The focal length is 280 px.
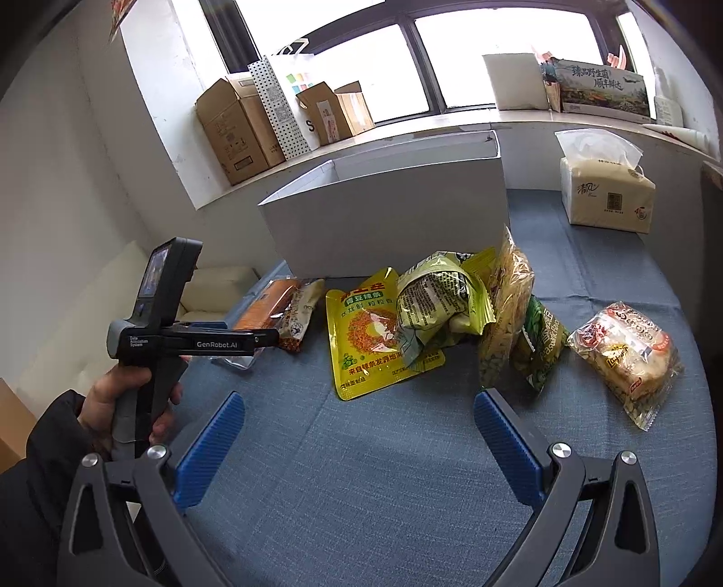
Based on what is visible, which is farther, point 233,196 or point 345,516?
point 233,196

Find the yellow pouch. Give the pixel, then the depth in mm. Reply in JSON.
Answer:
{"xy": [366, 334], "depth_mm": 234}

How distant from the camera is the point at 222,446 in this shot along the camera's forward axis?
85mm

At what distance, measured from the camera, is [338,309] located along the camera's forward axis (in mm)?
270

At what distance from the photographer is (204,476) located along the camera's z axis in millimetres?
70

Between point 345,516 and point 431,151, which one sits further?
point 431,151

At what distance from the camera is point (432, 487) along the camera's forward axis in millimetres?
137

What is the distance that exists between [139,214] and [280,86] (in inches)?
35.77

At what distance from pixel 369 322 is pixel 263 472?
0.153 meters

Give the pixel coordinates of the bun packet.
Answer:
(628,357)

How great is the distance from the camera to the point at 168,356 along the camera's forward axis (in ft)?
0.609

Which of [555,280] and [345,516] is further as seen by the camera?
[555,280]

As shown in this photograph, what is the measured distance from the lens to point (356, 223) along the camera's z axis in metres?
0.284

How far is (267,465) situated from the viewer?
181mm

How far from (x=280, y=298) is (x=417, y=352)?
196 mm

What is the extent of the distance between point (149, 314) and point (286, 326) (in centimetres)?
14.0

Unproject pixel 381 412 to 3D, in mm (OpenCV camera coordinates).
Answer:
(18, 72, 191)

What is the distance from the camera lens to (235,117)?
0.684 metres

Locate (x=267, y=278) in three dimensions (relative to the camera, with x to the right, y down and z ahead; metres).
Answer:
(-0.144, -0.055, 0.432)
